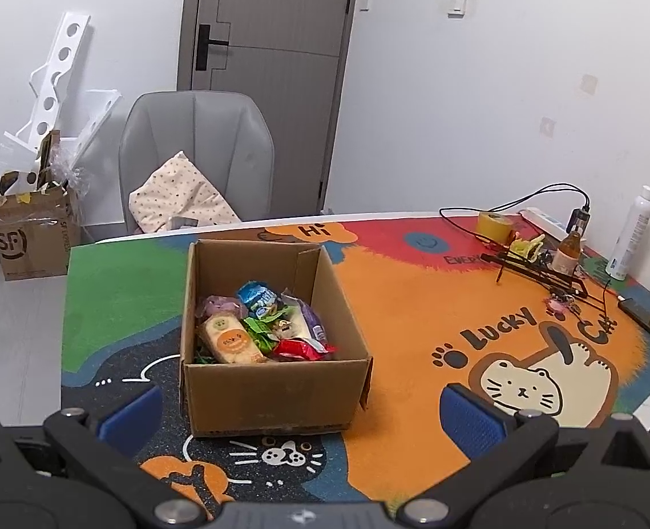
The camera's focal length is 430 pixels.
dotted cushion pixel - (x=176, y=198)
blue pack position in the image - (x=258, y=298)
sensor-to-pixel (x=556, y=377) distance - 50.0cm.
